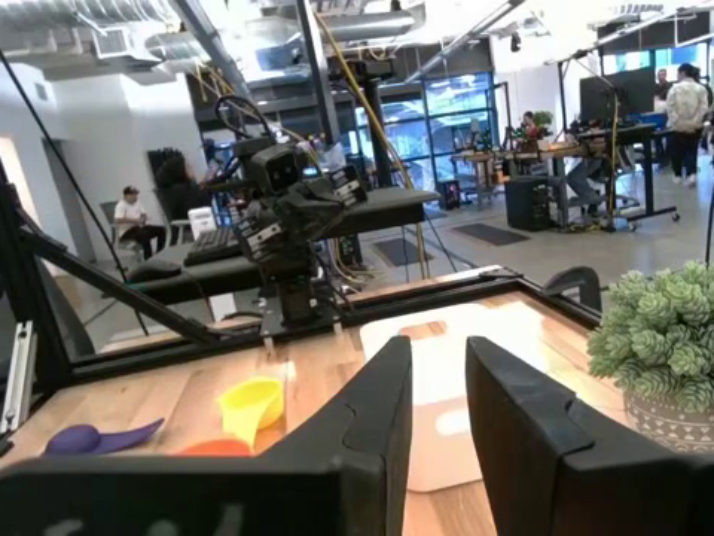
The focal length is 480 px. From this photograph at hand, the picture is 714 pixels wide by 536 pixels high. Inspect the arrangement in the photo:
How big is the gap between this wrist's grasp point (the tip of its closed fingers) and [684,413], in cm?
30.3

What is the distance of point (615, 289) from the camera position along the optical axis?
38.4 cm

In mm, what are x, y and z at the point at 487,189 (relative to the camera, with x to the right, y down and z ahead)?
(1553, -927, 5621)

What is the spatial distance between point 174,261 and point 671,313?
109.8 cm

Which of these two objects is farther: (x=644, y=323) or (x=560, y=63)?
(x=560, y=63)

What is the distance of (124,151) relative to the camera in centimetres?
519.4

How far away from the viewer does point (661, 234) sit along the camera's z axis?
4025 mm

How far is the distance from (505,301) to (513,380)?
701mm

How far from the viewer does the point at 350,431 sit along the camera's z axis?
0.210 feet

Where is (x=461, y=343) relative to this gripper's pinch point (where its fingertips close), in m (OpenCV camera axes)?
(0.099, 0.065, 0.425)

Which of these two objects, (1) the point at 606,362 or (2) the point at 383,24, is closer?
(1) the point at 606,362

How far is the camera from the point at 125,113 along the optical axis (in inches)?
202.04

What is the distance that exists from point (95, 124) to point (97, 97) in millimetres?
264

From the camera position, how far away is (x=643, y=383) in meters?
0.317

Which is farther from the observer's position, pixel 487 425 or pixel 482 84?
pixel 482 84

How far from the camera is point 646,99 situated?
4.143 metres

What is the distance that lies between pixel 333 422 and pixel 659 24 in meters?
6.334

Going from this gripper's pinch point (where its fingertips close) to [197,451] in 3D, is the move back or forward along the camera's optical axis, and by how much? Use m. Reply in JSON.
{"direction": "forward", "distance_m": 0.275}

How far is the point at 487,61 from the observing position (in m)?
5.270

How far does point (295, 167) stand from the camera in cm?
61.5

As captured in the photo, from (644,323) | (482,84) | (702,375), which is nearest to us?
(702,375)

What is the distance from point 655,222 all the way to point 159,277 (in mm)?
4758

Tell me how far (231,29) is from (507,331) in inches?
202.51

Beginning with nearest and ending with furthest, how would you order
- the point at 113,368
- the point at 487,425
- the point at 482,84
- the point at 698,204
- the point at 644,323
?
the point at 487,425
the point at 644,323
the point at 113,368
the point at 698,204
the point at 482,84

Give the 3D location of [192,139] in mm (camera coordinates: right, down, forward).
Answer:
(-1746, -1377, 5315)

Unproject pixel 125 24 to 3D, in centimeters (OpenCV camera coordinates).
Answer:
(-209.3, -221.5, 455.7)

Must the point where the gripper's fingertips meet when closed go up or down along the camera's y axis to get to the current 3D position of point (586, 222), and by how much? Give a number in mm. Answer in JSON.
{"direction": "up", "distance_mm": 483}
